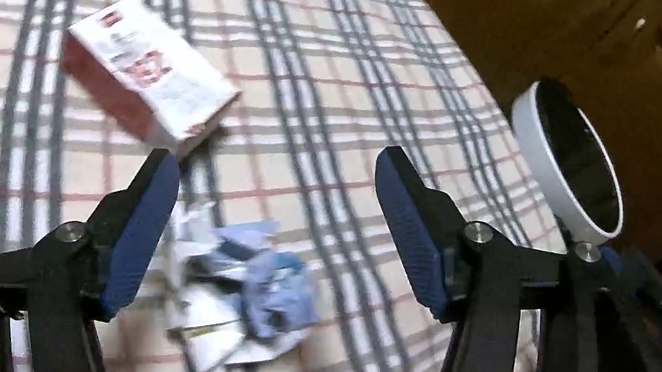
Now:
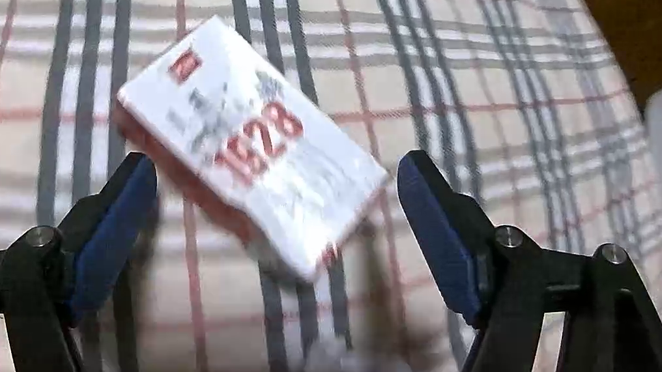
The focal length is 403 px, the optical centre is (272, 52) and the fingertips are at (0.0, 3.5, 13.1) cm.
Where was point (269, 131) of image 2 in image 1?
[161, 60]
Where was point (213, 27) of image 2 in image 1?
[130, 1]
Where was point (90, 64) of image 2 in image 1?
[47, 29]
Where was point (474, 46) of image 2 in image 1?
[325, 42]
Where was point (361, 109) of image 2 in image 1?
[230, 71]
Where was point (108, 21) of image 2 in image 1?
[60, 5]
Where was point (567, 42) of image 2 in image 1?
[418, 47]
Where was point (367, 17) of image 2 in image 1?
[238, 17]
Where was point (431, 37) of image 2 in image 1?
[288, 33]
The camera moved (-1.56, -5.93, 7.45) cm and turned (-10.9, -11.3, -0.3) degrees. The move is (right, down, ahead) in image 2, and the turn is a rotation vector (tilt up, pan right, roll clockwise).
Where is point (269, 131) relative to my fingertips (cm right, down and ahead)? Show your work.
Same point in image 1: (161, 60)
Lens distortion: small
Corrected for the turn = (161, 60) rotated by (10.9, 11.3, 0.3) degrees = (243, -17)
Parallax in y = -17 − 131 = -148 px
Pixels from centre = -17 − 52 = -69 px
Depth = (focal length × move down − pixels from centre × move ahead) / parallax = (403 × (-5.93) − (-69) × 7.45) / (-148) = (-2389.79 − (-514.05)) / (-148) = -1875.74 / (-148) = 12.7 cm
Right of the camera = (x − centre x) × depth / focal length = (269 − 272) × 12.7 / 403 = -0.1 cm
Down from the camera = (y − centre y) × depth / focal length = (131 − 52) × 12.7 / 403 = 2.5 cm
From the fingertips = (right, down, depth) − fingertips = (-0.1, 2.5, 12.7) − (0.0, 3.5, 13.1) = (-0.1, -1.0, -0.4) cm
If I closed now, would that point be between the fingertips? maybe
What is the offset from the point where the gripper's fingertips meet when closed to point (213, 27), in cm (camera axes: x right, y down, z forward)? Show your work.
Same point in image 1: (130, 1)
Lens distortion: small
Corrected for the turn = (130, 1) rotated by (10.9, 11.3, 0.3) degrees = (211, -76)
Parallax in y = -76 − 27 = -103 px
Pixels from centre = -76 − 52 = -128 px
Depth = (focal length × move down − pixels from centre × move ahead) / parallax = (403 × (-5.93) − (-128) × 7.45) / (-103) = (-2389.79 − (-953.6)) / (-103) = -1436.19 / (-103) = 13.9 cm
Right of the camera = (x − centre x) × depth / focal length = (213 − 272) × 13.9 / 403 = -2.0 cm
Down from the camera = (y − centre y) × depth / focal length = (27 − 52) × 13.9 / 403 = -0.9 cm
From the fingertips = (right, down, depth) − fingertips = (-2.0, -0.9, 13.9) − (0.0, 3.5, 13.1) = (-2.0, -4.4, 0.8) cm
If I closed now, would that point be between the fingertips? no
